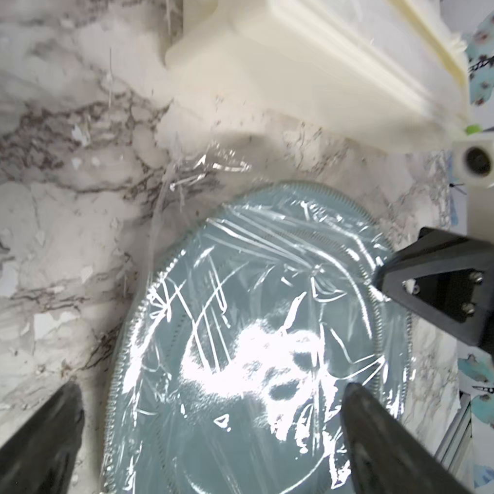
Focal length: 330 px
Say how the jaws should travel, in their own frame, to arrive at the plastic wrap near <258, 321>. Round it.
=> Move the gripper 3cm to the right, 5cm down and 8cm forward.
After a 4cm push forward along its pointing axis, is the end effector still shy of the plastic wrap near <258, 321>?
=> yes
